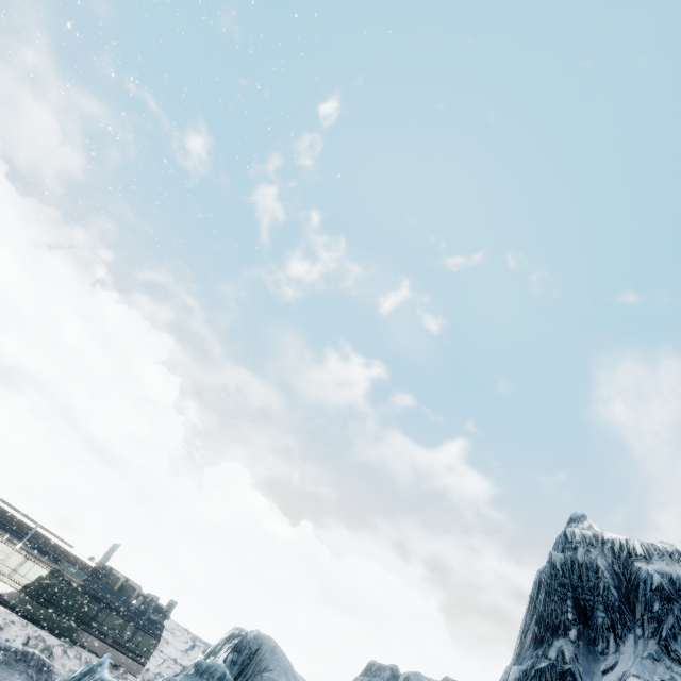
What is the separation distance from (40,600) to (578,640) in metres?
36.3

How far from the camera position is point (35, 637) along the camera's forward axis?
76.5ft

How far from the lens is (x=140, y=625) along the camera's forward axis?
29688 millimetres

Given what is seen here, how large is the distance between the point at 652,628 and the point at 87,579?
38795 millimetres

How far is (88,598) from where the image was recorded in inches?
1104

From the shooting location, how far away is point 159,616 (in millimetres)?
40031

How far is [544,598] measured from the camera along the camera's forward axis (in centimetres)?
1809

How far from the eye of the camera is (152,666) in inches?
1329

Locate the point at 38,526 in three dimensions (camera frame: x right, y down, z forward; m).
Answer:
(-26.34, 16.21, 29.73)

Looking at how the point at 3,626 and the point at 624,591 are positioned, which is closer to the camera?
the point at 624,591

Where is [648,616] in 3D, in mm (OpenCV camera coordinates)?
(13804, 12373, 15258)

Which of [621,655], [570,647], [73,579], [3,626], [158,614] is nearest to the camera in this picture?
[621,655]

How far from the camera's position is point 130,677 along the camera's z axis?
27.7 m

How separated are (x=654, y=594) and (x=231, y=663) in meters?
19.5

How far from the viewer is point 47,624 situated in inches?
1027

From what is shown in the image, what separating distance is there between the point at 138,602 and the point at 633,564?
1881 inches

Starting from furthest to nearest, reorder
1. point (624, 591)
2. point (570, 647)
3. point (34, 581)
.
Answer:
point (34, 581) > point (624, 591) > point (570, 647)

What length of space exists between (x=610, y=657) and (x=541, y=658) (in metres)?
2.74

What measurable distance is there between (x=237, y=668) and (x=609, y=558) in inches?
846

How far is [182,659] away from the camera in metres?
41.0

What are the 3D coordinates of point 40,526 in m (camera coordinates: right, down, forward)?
(-28.56, 17.71, 32.47)

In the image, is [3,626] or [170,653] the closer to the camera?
[3,626]

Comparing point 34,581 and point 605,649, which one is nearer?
point 605,649
